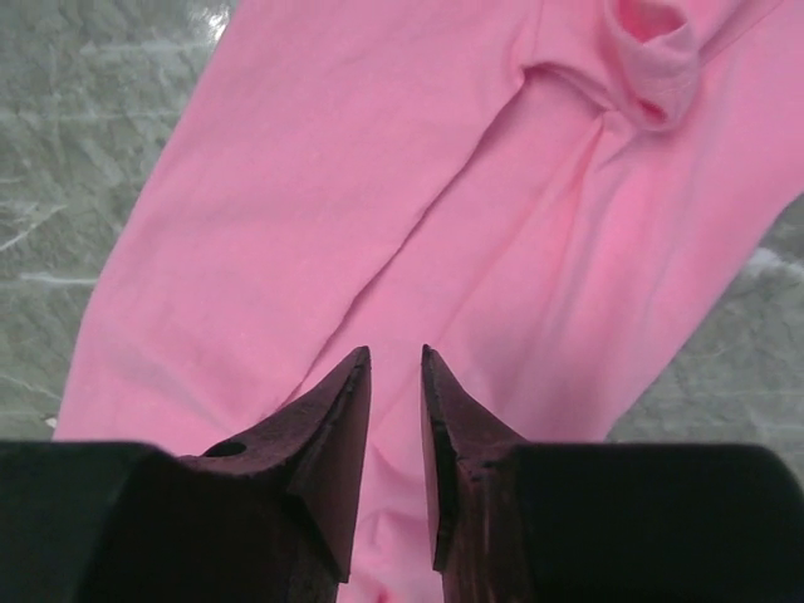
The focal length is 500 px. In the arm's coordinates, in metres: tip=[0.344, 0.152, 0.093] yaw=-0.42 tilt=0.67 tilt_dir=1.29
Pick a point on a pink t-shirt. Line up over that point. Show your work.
Pink t-shirt: at (525, 187)
Going straight down, the gripper lands at: (422, 303)
Gap right in the picture ≈ 0.045 m
Gap up in the picture ≈ 0.052 m
Picture right, in the arm's axes = (cos(yaw), sin(yaw)) = (cos(-0.42), sin(-0.42)) = (0.913, -0.408)
Picture up, in the arm's axes = (-sin(yaw), cos(yaw)) = (0.408, 0.913)
Move = gap right * picture right + gap up * picture up = 0.045 * (0.913, -0.408) + 0.052 * (0.408, 0.913) = (0.062, 0.029) m
Goal = tip + move = (0.344, 0.152) + (0.062, 0.029) = (0.406, 0.181) m
Distance to move = sqrt(0.062^2 + 0.029^2) = 0.068 m
Already lined up (within 0.02 m)? 0.068 >= 0.02, so no
